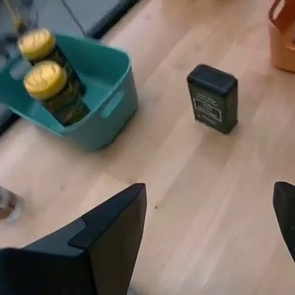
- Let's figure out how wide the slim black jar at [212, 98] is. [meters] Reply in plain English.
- Best guess: 0.061 metres.
